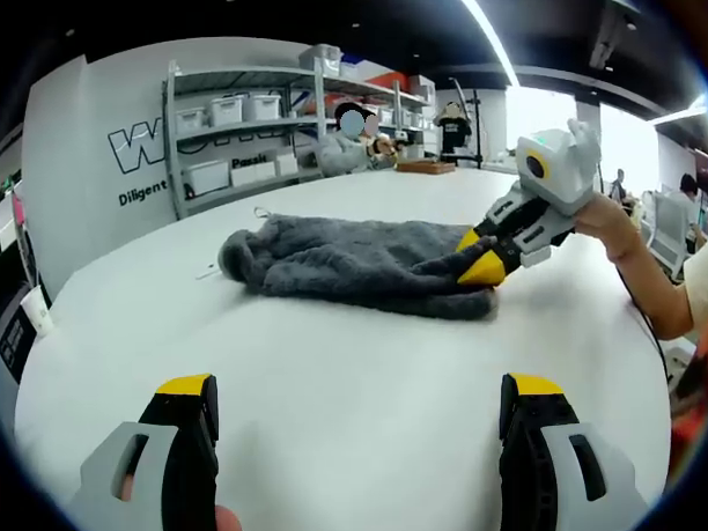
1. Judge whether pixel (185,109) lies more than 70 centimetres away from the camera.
Yes.
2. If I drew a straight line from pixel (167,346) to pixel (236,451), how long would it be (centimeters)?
Around 14.2 centimetres.
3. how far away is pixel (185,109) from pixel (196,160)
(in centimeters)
Around 57.3 centimetres.
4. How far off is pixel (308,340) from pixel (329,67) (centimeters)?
Around 301.8 centimetres.
